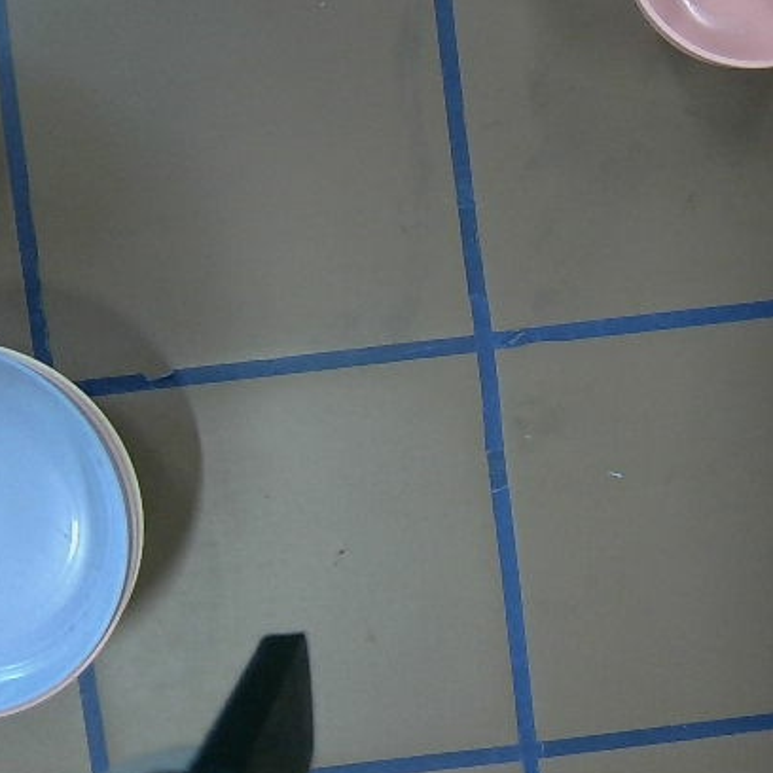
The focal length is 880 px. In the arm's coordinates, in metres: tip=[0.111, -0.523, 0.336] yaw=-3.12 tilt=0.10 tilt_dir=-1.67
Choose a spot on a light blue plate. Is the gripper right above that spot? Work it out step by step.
Light blue plate: pixel (14, 520)
Spot straight below the gripper: (525, 440)
Offset right in the picture ≈ -0.286 m
Offset up in the picture ≈ -0.038 m
Picture right, in the arm's axes = (cos(yaw), sin(yaw)) = (cos(-3.12), sin(-3.12)) = (-1.000, -0.022)
Picture up, in the arm's axes = (-sin(yaw), cos(yaw)) = (0.022, -1.000)
Move = offset right × picture right + offset up × picture up = -0.286 × (-1.000, -0.022) + (-0.038) × (0.022, -1.000) = (0.285, 0.044) m
Goal = tip + move = (0.111, -0.523) + (0.285, 0.044) = (0.396, -0.479) m
Length of the move = √(0.285² + 0.044²) = 0.288 m
Lined up (within 0.02 m)? 0.288 ≥ 0.02, so no
